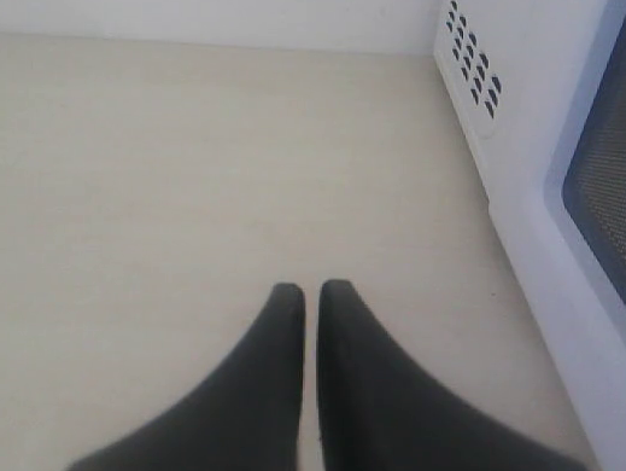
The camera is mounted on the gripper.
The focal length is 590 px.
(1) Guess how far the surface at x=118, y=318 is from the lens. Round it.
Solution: 35 cm
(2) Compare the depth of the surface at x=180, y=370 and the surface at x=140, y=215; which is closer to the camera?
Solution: the surface at x=180, y=370
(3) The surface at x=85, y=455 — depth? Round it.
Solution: 29 cm
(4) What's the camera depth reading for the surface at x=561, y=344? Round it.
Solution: 31 cm
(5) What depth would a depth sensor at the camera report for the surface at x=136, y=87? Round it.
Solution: 57 cm
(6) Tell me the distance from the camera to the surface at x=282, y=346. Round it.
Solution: 9 cm
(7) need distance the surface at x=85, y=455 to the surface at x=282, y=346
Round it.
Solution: 24 cm
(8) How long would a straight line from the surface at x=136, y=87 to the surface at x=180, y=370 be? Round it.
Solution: 34 cm
